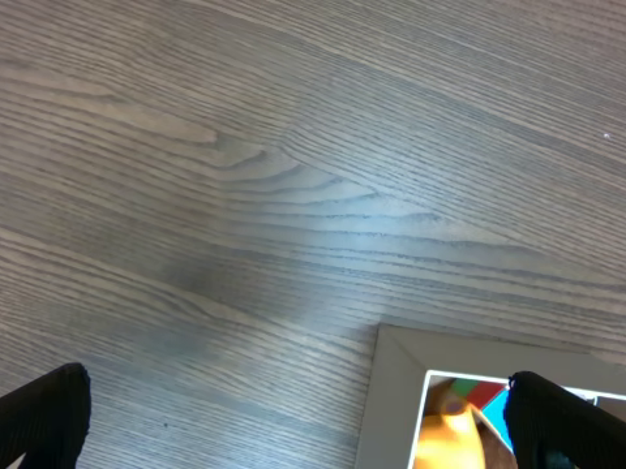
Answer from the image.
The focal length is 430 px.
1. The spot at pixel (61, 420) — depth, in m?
Approx. 0.083m.
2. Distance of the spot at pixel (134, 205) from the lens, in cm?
Approx. 31.7cm.
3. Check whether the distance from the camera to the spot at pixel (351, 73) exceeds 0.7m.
No.
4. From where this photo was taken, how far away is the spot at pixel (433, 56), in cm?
Approx. 33.6cm.
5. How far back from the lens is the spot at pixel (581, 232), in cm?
Approx. 35.6cm.
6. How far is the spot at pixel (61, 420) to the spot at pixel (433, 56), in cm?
Approx. 34.2cm.
